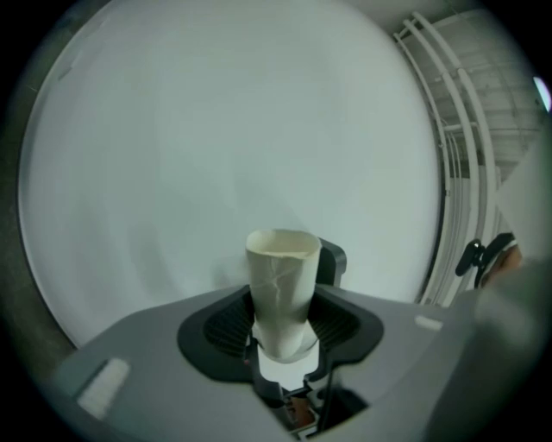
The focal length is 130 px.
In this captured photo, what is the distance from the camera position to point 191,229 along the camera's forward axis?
174mm

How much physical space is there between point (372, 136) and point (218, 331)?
0.436 metres

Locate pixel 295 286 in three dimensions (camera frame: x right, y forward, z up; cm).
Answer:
(1.2, 7.8, -4.2)

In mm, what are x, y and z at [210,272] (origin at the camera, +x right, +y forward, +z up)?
(-107, 189, -83)

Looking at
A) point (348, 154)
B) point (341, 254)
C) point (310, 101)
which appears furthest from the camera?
point (348, 154)

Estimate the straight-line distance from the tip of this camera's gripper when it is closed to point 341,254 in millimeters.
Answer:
89

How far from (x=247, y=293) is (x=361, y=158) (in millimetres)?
338

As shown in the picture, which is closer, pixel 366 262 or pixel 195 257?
pixel 195 257

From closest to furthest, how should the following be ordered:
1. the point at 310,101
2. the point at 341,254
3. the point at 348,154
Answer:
the point at 341,254 < the point at 310,101 < the point at 348,154

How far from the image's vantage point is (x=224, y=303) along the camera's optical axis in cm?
7.1

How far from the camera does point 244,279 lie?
0.208 metres

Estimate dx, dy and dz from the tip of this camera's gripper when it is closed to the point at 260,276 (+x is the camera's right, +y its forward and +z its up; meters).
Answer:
(-0.019, -0.030, 0.017)

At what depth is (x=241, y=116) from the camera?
0.567ft

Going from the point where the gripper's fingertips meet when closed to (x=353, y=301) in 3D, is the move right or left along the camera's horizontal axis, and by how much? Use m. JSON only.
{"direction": "right", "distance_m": 0.040}

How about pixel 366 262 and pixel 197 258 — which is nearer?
pixel 197 258

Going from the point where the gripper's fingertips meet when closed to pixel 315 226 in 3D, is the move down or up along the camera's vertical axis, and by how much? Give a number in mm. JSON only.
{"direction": "up", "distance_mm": 43}

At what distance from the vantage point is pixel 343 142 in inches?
9.29

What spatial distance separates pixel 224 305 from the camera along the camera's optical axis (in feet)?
0.226

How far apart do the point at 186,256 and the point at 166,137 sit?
186 millimetres

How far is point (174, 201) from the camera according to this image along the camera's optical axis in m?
0.160

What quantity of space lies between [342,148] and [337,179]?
0.072 metres

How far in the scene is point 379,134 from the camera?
0.846ft

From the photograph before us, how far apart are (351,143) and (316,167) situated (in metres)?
0.117

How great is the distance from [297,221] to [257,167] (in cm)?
11.2

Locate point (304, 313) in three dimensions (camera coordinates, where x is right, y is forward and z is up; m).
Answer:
(0.023, 0.094, -0.077)

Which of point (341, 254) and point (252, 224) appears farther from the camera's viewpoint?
point (252, 224)

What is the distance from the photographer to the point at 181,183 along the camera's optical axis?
6.31 inches
